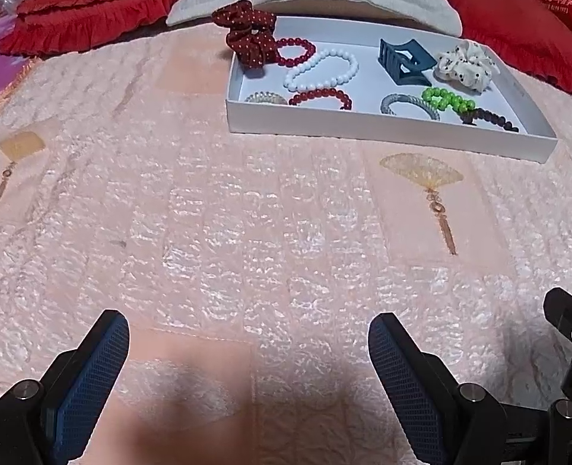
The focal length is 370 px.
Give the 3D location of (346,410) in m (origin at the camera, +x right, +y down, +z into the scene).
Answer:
(0.034, 0.096, 0.181)

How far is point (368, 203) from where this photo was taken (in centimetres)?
27.0

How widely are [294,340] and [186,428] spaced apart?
0.079 metres

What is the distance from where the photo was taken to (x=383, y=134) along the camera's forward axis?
308 mm

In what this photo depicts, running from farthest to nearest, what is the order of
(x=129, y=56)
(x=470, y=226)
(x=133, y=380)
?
(x=129, y=56)
(x=470, y=226)
(x=133, y=380)

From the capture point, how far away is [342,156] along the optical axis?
0.300 meters

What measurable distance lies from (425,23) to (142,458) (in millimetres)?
573

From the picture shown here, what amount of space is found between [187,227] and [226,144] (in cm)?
9.2

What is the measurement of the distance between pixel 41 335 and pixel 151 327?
7.7 cm

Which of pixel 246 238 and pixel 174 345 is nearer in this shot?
pixel 174 345

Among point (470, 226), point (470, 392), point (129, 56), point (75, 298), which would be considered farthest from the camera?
point (129, 56)

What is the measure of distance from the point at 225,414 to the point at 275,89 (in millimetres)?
302

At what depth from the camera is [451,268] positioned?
237 millimetres

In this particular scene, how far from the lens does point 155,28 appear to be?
1.467ft

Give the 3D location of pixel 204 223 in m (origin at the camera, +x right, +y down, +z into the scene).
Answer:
(-0.057, -0.006, 0.251)

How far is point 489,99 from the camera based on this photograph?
14.89 inches

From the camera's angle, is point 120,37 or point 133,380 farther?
point 120,37

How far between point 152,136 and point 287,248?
6.58 inches

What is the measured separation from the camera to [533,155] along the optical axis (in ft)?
1.024

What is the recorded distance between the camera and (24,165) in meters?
0.282

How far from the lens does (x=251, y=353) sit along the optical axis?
19.8cm

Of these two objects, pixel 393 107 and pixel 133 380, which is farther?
pixel 393 107

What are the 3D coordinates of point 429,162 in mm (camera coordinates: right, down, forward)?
(127, -60, 301)
